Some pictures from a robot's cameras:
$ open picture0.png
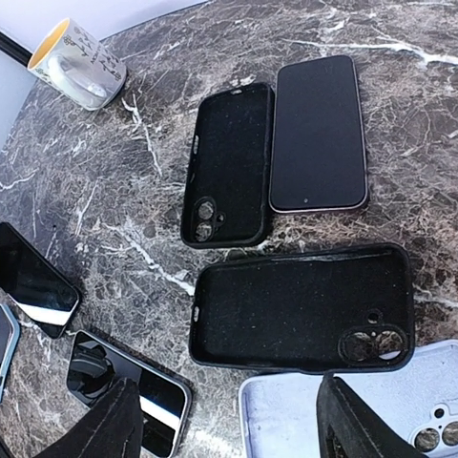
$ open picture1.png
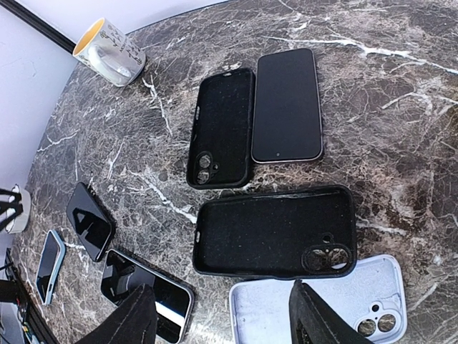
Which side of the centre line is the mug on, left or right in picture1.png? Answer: Left
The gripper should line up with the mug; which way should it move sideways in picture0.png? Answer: Left
